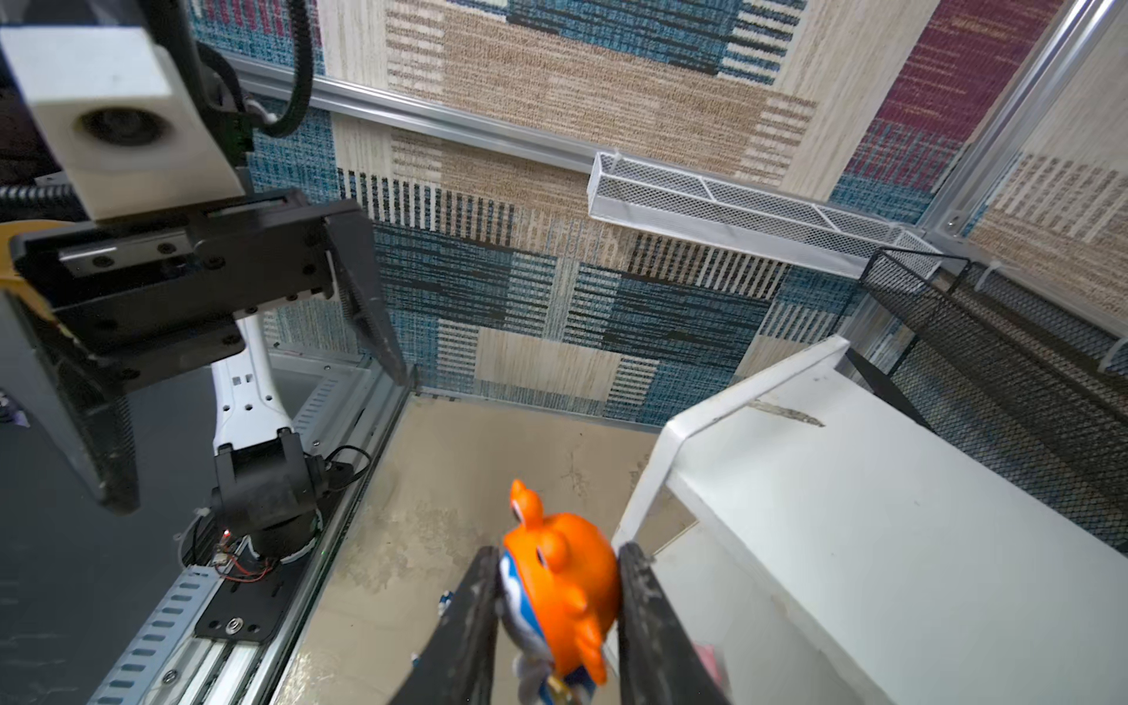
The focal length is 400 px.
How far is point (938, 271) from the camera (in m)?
0.52
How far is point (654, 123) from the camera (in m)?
0.51
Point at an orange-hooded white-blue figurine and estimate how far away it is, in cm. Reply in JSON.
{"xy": [558, 556], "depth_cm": 7.8}
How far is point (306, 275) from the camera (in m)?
0.21
